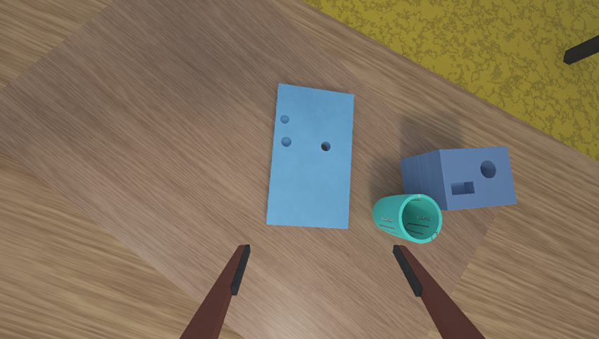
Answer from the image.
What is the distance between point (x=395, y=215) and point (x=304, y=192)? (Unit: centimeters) 9.7 cm
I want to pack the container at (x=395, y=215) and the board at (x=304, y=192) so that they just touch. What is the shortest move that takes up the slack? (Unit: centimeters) 3.5 cm
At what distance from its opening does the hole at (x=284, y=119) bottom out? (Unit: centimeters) 0.5 cm
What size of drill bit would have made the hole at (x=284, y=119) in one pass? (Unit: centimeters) 1.0 cm
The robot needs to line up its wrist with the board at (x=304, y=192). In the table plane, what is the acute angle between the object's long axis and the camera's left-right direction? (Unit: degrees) 86 deg
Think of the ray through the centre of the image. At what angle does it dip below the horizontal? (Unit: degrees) 78 deg
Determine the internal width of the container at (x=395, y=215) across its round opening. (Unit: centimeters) 4.1 cm
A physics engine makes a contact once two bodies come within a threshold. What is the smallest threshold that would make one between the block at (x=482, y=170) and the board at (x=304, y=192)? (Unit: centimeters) 7.2 cm
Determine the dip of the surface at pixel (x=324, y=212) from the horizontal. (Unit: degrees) 0 deg
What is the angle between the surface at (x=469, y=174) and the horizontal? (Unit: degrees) 0 deg
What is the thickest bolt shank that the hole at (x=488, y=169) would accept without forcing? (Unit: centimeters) 1.9 cm
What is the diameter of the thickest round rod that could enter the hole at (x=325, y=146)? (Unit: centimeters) 1.2 cm
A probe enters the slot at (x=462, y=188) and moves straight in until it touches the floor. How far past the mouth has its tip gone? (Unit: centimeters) 1.1 cm
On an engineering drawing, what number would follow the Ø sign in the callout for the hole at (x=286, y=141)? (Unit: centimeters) 1.2 cm
